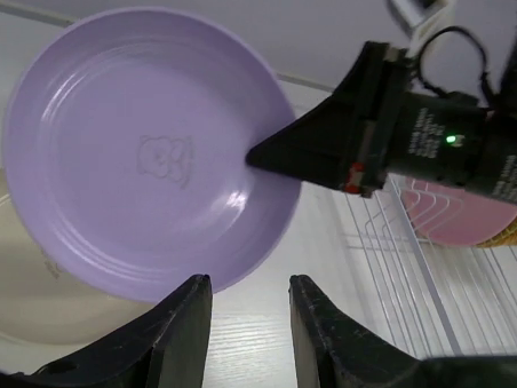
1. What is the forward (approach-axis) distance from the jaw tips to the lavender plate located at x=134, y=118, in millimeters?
166
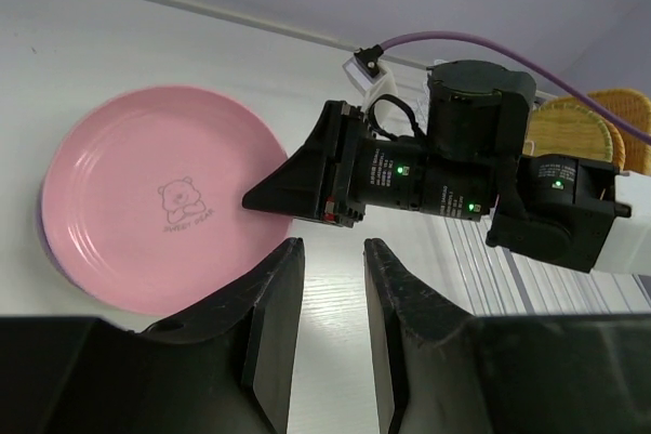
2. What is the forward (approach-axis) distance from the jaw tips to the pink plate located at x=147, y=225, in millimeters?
147
